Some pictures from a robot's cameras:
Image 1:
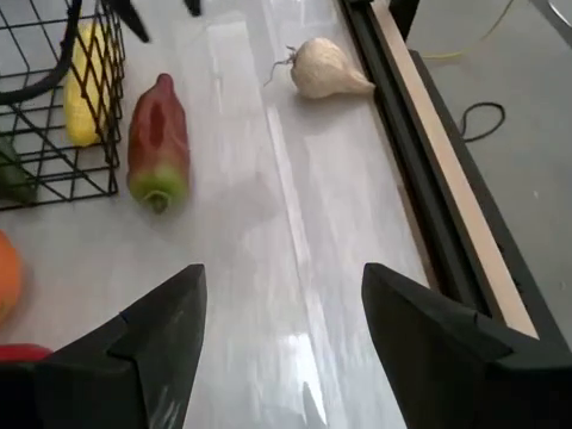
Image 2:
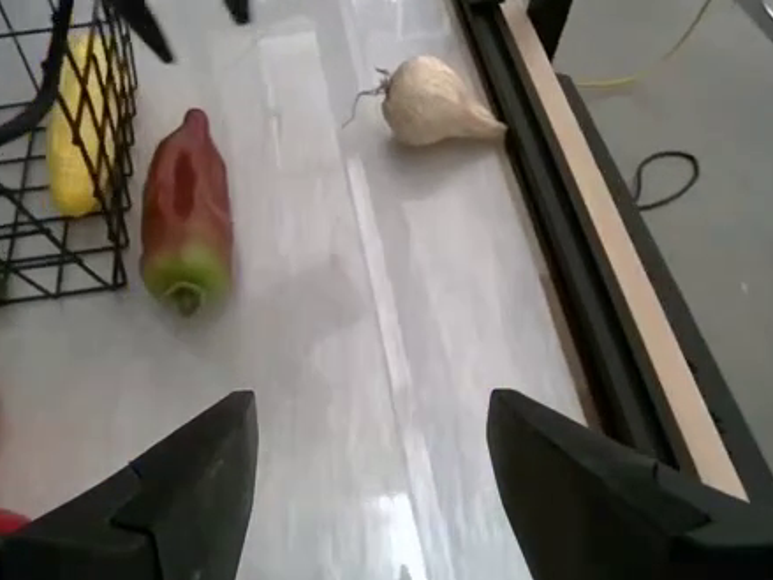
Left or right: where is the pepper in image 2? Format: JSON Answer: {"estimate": "left"}
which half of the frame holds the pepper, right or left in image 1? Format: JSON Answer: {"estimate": "left"}
